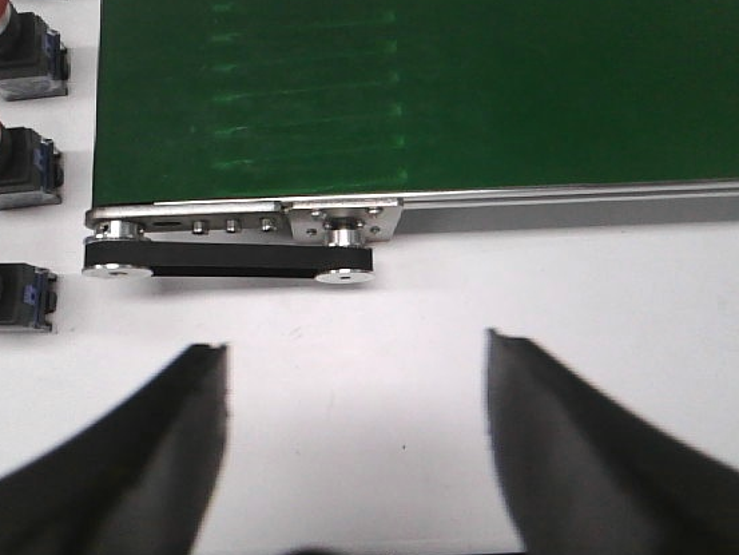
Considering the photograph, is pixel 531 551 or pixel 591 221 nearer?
pixel 531 551

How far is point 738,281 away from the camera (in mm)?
337

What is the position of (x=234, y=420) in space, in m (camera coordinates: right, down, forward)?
(-0.065, 0.068, 0.321)

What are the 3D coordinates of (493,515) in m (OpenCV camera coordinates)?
(0.058, 0.110, 0.317)

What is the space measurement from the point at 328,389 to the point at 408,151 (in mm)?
124

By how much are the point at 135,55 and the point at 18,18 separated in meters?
0.072

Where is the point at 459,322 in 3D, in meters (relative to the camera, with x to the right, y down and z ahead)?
(0.045, 0.023, 0.332)

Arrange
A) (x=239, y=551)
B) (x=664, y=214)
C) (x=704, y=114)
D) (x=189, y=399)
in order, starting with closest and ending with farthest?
(x=189, y=399)
(x=704, y=114)
(x=239, y=551)
(x=664, y=214)

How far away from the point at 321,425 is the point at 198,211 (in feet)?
0.399

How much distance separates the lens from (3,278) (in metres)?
0.291

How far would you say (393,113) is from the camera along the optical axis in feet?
0.906

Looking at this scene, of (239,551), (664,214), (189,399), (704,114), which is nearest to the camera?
(189,399)

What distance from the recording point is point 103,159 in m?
0.269

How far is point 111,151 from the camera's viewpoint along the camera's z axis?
270mm

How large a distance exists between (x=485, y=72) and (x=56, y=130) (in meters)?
0.226

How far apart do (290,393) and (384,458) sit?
5.4 centimetres

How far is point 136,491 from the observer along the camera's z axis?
8.2cm

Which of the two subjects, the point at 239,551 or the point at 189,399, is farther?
the point at 239,551

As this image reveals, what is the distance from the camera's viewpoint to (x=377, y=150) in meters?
0.273

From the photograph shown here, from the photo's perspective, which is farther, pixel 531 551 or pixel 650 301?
pixel 650 301

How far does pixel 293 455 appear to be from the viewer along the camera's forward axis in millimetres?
319

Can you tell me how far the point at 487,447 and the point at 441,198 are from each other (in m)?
0.125

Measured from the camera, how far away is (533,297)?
1.099 feet
